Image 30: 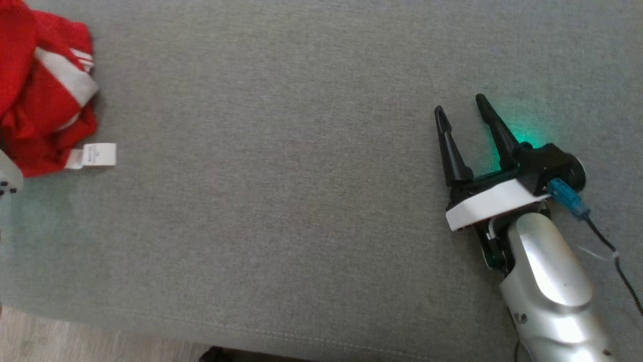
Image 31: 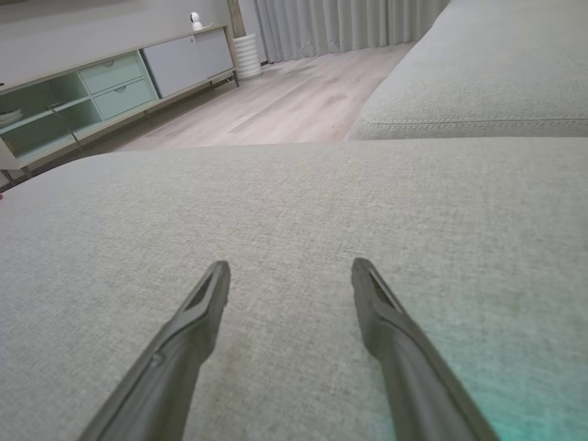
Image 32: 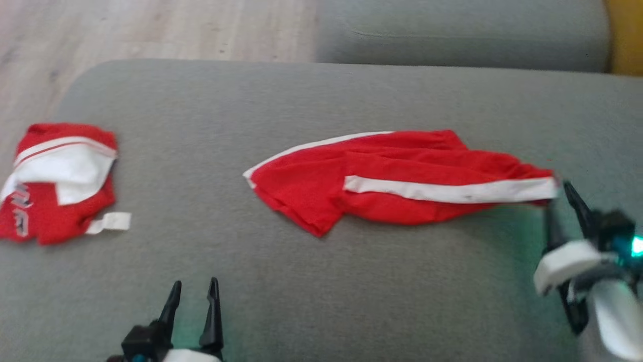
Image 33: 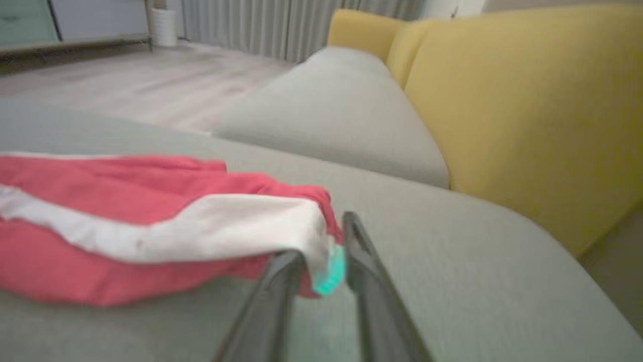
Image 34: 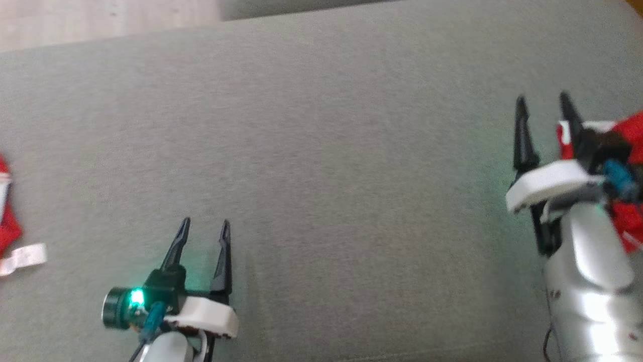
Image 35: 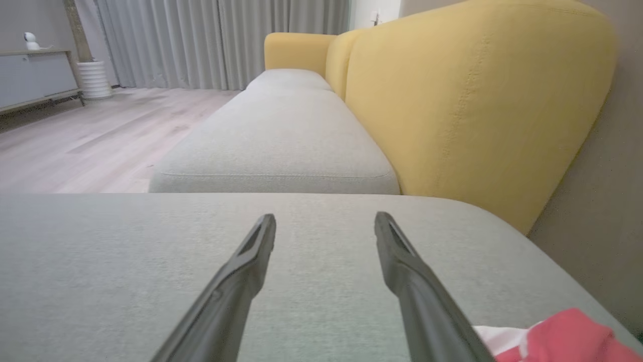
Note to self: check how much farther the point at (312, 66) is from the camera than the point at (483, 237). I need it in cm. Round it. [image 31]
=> Looks like 287 cm.
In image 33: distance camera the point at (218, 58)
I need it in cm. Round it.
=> The point at (218, 58) sits about 269 cm away.
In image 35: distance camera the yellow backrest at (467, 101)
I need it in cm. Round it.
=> Estimated at 41 cm.
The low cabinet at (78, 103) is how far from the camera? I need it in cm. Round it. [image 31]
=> Maybe 176 cm.
